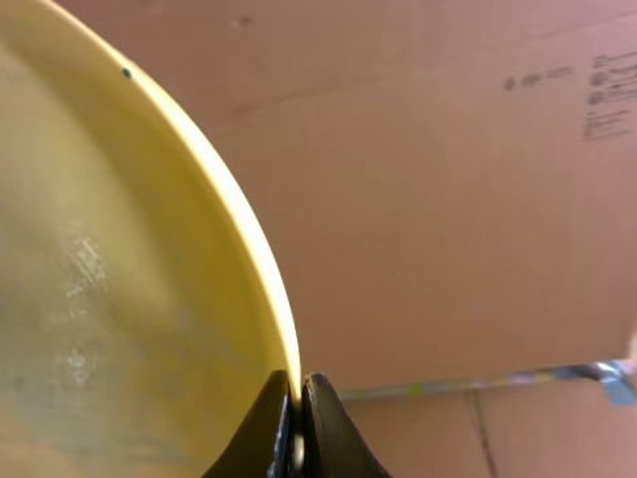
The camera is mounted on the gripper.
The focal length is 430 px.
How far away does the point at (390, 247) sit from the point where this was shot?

roughly 696 millimetres

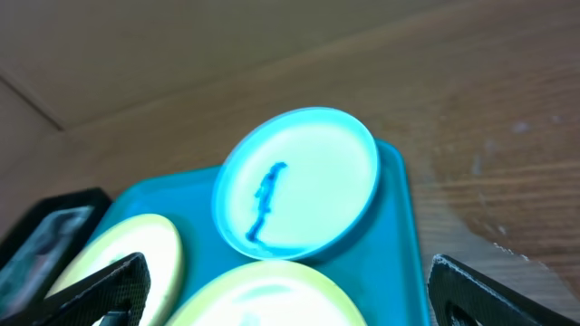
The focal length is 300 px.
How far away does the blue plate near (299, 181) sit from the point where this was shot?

roughly 328 millimetres

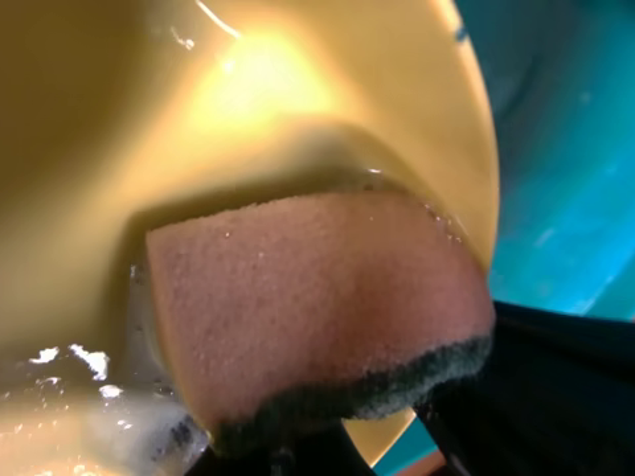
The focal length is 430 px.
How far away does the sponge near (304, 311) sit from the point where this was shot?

roughly 74 millimetres

